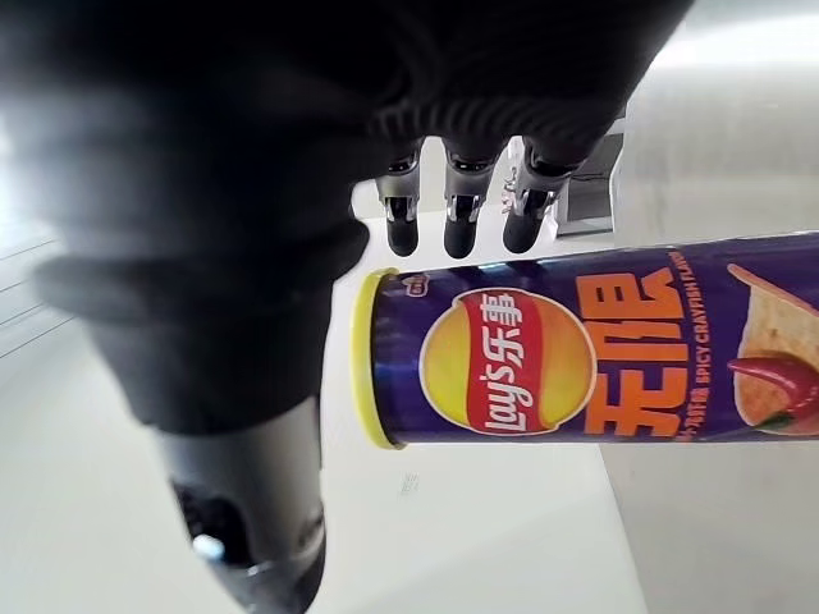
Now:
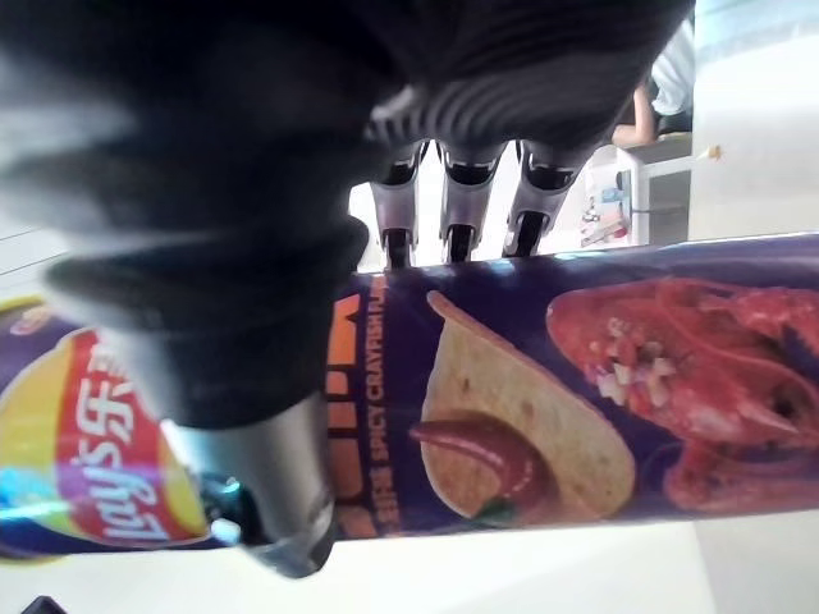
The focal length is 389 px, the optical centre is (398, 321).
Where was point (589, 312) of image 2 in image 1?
out of view
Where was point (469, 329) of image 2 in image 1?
moved
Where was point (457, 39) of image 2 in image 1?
on the gripper
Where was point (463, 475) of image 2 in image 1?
moved
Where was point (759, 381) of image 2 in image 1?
out of view
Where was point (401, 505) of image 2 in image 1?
moved
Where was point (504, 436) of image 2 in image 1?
moved
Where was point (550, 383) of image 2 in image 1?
out of view
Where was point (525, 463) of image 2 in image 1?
moved
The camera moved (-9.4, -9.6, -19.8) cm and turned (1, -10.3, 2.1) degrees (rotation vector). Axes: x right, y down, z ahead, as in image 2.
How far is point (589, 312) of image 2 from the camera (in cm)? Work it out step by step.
Same point in image 1: out of view, so can't triangulate
Depth ≈ 8.9 cm
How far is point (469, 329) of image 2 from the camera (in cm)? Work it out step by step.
Same point in image 1: it moved, so can't triangulate
Depth ≈ 9.1 cm
